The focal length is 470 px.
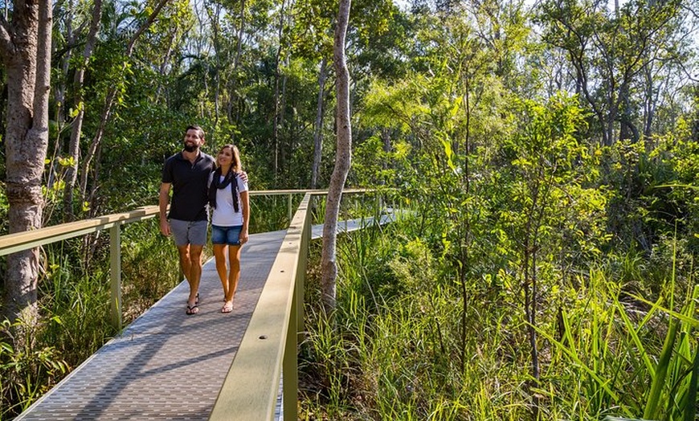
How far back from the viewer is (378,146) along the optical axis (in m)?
6.94

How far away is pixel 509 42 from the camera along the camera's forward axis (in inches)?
178

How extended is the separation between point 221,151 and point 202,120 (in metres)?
5.43

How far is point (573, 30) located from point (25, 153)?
13.6 meters

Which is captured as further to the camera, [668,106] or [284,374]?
[668,106]

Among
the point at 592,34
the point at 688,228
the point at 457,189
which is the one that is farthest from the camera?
the point at 592,34

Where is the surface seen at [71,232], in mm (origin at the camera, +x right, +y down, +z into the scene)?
(-1889, 150, 3188)

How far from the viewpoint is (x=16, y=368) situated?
322cm

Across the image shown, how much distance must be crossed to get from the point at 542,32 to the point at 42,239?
14.6 m

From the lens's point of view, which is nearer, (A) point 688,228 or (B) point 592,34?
(A) point 688,228

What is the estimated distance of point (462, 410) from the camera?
10.6 feet

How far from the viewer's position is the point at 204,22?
78.5 ft

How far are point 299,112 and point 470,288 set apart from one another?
22.1 metres

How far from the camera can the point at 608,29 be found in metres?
13.4

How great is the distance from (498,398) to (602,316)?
835 millimetres

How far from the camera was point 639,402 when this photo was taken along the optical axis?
7.29 ft

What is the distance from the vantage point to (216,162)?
4.35 meters

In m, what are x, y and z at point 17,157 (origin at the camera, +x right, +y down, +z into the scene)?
(-2.81, -0.45, 3.98)

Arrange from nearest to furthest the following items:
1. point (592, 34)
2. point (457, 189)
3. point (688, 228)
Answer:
point (457, 189), point (688, 228), point (592, 34)

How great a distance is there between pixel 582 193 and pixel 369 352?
2183 millimetres

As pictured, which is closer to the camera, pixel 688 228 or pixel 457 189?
pixel 457 189

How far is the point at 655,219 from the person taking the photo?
24.8ft

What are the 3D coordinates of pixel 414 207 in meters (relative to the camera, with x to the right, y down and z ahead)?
(1.08, -0.05, 7.86)
